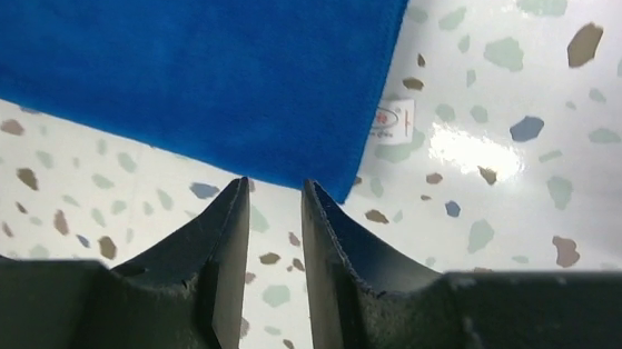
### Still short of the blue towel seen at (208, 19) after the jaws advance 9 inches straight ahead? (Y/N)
N

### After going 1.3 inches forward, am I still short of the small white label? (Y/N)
Y

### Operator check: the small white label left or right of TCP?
right

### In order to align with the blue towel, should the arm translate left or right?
left

